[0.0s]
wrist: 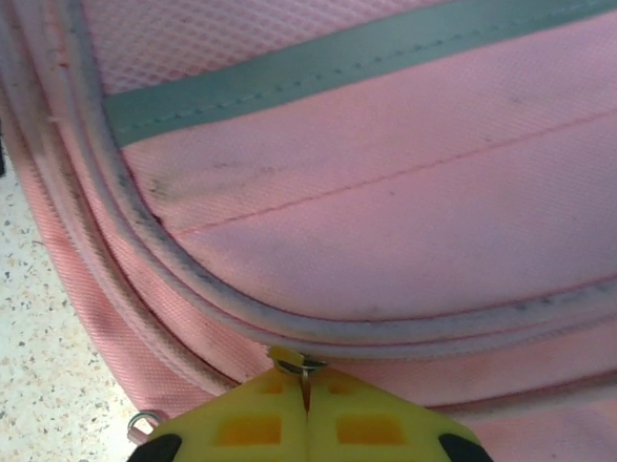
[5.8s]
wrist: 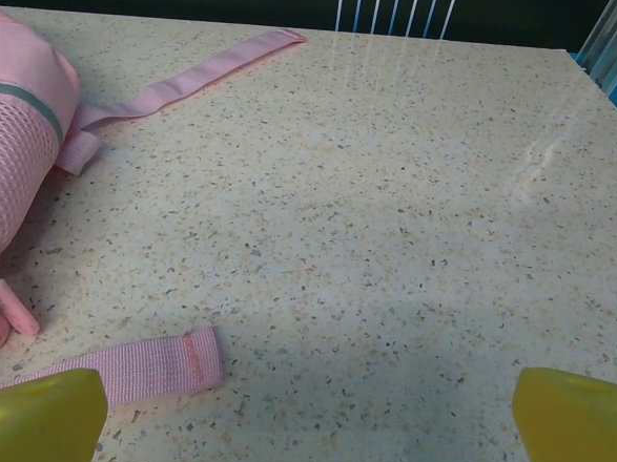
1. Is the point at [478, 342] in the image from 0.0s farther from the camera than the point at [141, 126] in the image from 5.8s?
No
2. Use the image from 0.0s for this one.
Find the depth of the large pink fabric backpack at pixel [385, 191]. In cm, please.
Approx. 7.8 centimeters
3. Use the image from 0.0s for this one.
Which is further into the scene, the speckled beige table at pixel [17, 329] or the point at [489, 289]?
The speckled beige table at pixel [17, 329]
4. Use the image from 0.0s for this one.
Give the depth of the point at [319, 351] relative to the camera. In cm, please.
Approx. 8.6 centimeters
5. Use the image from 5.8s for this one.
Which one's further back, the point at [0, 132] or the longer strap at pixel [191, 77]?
The longer strap at pixel [191, 77]
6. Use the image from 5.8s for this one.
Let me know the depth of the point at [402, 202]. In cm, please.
Approx. 25.0 centimeters
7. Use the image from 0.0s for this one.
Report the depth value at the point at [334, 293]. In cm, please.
Approx. 8.4 centimeters
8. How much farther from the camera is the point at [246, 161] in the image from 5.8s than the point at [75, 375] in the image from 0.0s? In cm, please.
6.6 centimeters
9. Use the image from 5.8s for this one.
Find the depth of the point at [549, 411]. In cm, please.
Approx. 8.1 centimeters
